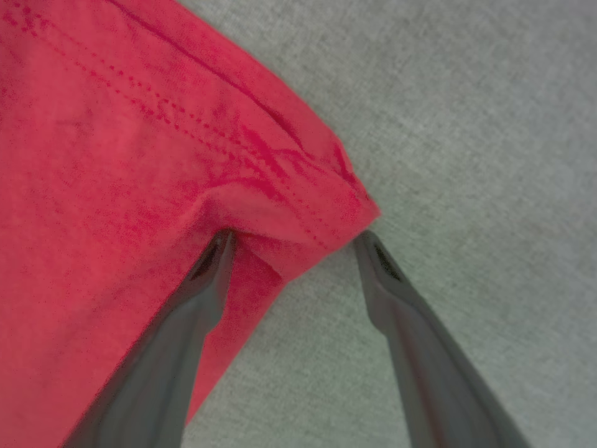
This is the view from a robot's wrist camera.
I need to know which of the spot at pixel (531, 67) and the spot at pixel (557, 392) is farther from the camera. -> That would be the spot at pixel (557, 392).
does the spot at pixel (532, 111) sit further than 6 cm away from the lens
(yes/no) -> yes
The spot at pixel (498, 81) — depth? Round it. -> It's about 9 cm away.
